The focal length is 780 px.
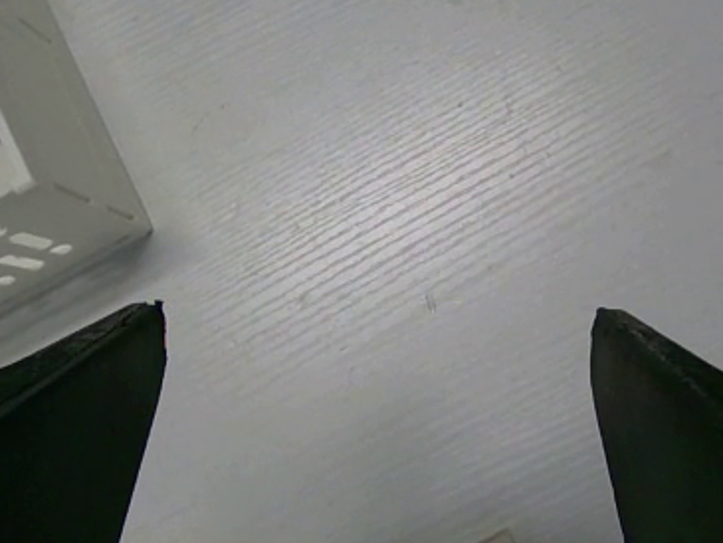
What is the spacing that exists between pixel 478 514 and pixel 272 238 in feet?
0.42

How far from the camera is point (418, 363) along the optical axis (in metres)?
0.29

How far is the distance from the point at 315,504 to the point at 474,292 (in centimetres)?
9.8

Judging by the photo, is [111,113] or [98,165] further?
[111,113]

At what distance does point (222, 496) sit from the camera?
29.6 cm

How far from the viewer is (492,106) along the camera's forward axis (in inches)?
11.85

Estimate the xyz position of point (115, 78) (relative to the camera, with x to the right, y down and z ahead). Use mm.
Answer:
(-101, -80, 321)

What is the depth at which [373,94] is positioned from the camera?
0.31m

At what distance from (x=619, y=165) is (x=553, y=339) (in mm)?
71

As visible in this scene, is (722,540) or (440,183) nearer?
(722,540)

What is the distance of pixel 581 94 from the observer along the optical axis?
0.975 feet

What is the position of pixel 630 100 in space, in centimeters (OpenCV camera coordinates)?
(10.5, -6.7, 29.4)

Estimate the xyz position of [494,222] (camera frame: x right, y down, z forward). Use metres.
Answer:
(0.051, -0.019, 0.296)

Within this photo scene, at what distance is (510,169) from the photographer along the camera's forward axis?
0.30 meters

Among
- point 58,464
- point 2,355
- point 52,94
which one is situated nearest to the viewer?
point 58,464

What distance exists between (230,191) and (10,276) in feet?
0.28

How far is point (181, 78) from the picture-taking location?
317mm

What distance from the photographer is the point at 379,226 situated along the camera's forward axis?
0.30 m

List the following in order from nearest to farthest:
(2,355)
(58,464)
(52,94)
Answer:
(58,464) → (52,94) → (2,355)

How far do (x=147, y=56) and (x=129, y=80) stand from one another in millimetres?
12

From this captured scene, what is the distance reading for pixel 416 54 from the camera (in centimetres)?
30.7

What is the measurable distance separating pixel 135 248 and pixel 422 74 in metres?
0.13

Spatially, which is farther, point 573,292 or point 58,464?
point 573,292
